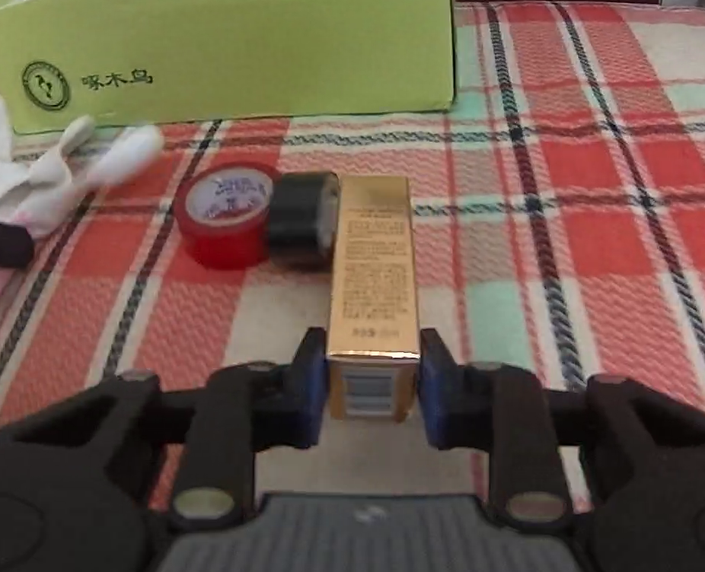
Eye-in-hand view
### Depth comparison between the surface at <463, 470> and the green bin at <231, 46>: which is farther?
The green bin at <231, 46>

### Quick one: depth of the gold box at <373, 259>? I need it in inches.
About 5.5 in

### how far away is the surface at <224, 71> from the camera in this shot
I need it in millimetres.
About 264 mm

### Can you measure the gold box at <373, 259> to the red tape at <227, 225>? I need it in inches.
About 3.4 in

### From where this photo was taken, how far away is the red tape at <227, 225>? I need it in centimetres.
About 20.6 cm

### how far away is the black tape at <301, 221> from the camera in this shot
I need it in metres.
About 0.191 m

